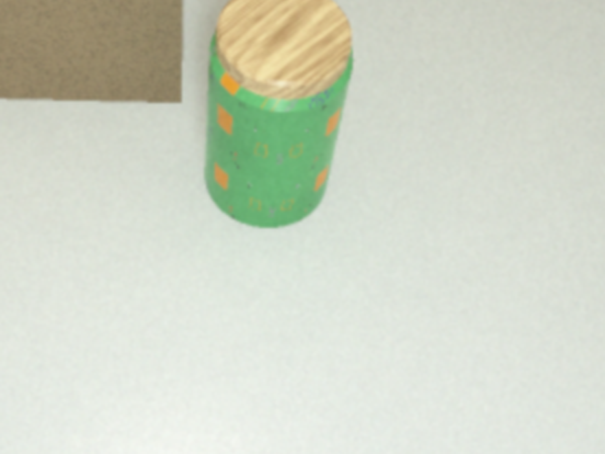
Give me the range from the camera to the point at [40, 23]. Use a full sentence.
Answer: The point at [40, 23] lies at roughly 0.714 meters from the camera.
Give me the range from the camera to the point at [283, 404]. Use a full sentence.
Answer: The point at [283, 404] lies at roughly 0.675 meters from the camera.
Give me the range from the camera to the point at [354, 132]. Use a full sentence.
Answer: The point at [354, 132] lies at roughly 0.792 meters from the camera.
Give me the range from the camera to the point at [16, 66]. Use a full sentence.
Answer: The point at [16, 66] lies at roughly 0.748 meters from the camera.
Give me the range from the camera to the point at [33, 334]. Use a full sentence.
Answer: The point at [33, 334] lies at roughly 0.682 meters from the camera.
Give me the range from the camera to the point at [226, 154]. Use a full sentence.
Answer: The point at [226, 154] lies at roughly 0.684 meters from the camera.
